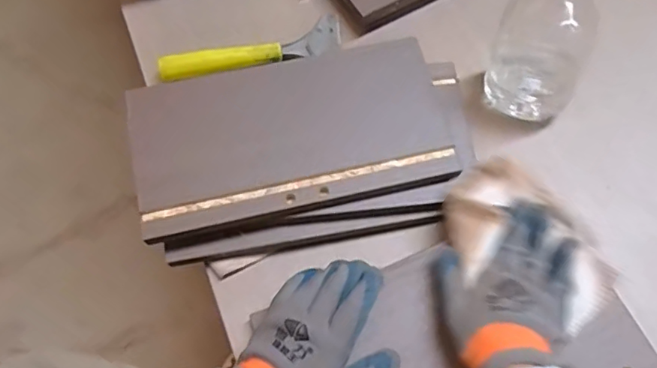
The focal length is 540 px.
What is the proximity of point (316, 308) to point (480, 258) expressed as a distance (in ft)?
0.48

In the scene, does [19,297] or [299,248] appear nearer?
[299,248]

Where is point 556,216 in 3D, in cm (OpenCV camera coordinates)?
(21.0, 3.0, 48.9)

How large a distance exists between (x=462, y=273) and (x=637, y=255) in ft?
0.71

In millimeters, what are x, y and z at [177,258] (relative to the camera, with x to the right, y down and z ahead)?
(-146, 72, 524)

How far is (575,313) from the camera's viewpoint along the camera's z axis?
1.506ft

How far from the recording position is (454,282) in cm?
44.8

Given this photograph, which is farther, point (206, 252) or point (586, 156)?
point (586, 156)

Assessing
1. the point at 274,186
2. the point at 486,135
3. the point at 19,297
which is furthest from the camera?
the point at 19,297

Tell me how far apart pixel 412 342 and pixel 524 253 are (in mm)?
126

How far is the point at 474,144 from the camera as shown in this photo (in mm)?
554

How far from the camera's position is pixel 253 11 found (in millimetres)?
711

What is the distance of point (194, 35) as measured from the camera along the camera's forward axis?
0.72 m

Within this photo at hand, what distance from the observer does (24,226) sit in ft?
5.00

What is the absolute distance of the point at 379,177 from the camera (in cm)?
51.5

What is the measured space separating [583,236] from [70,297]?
56.84 inches

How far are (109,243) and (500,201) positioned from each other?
133.7cm

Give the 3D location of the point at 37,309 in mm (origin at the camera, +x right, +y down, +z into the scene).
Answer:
(-805, 349, 1512)

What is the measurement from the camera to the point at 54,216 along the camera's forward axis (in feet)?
5.09

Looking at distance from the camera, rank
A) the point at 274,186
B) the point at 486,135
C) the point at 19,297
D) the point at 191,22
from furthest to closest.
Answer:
the point at 19,297, the point at 191,22, the point at 486,135, the point at 274,186

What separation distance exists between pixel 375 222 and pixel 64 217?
4.281ft

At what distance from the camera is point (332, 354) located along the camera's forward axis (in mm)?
437
